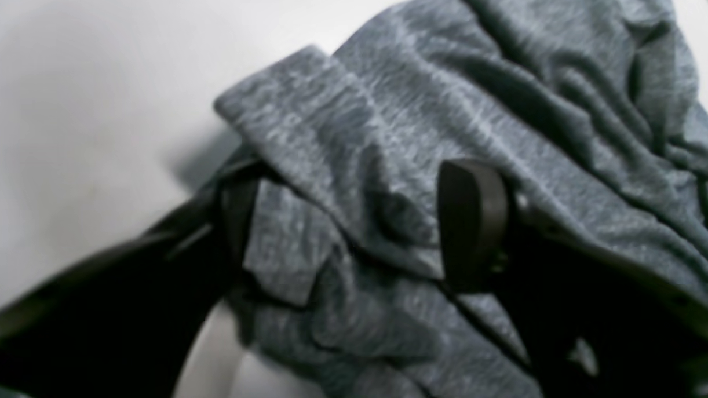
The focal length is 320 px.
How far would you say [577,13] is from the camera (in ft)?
0.71

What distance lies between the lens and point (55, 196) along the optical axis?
107mm

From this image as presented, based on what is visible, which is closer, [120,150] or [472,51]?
[120,150]

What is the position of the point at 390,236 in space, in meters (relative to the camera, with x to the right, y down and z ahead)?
(0.014, 0.015, 0.124)

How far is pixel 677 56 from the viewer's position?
0.772 ft

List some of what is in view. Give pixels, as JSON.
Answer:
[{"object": "t-shirt", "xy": [387, 132]}]

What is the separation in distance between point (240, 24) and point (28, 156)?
3.63 inches

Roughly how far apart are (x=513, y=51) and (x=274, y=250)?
0.18 meters

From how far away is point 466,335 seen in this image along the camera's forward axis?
135 mm

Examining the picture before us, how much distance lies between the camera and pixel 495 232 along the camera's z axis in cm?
7.8

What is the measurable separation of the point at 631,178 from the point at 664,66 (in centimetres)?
10.1

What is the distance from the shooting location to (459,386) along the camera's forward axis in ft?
0.45

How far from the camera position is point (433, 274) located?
0.416 feet

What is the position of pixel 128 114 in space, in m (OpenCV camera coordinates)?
(-0.084, -0.031, 0.119)

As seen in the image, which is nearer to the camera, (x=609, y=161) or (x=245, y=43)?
(x=245, y=43)

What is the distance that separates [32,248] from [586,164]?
0.909ft

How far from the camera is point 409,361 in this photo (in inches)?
5.16

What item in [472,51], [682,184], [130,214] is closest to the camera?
[130,214]
